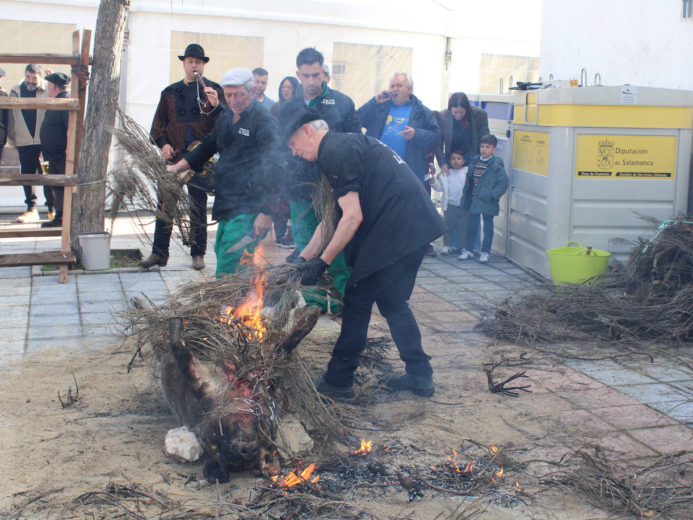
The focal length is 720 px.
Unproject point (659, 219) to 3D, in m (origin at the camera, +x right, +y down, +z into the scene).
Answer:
(3.15, -0.40, 7.26)

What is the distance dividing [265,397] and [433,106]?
9.91 meters

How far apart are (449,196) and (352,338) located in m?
4.78

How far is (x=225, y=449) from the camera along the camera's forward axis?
334 centimetres

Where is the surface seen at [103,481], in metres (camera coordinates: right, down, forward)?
(-1.12, 1.02, 3.32)

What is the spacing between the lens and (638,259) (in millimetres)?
6599

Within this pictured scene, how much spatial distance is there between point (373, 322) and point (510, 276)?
2338 millimetres

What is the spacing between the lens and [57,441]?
3.74 metres

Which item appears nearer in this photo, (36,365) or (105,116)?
(36,365)

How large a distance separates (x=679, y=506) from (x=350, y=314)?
2.03m

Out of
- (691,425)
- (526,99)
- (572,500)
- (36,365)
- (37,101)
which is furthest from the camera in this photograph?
(526,99)

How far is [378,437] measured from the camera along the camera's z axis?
3.85 m

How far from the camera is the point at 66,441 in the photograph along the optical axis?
3751 mm

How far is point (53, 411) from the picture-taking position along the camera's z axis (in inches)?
163

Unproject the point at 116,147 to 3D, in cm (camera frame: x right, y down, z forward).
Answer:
(-222, -108, 696)

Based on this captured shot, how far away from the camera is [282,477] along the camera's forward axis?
3.27m

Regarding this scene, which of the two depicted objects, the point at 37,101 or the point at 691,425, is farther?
the point at 37,101

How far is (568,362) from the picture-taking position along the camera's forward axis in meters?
5.19

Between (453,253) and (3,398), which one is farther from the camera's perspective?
(453,253)

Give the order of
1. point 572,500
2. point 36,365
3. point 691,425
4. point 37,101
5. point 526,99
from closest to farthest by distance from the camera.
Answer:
point 572,500 → point 691,425 → point 36,365 → point 37,101 → point 526,99

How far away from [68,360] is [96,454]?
1.59 meters

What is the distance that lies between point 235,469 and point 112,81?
5.63 m

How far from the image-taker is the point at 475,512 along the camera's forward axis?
309 cm
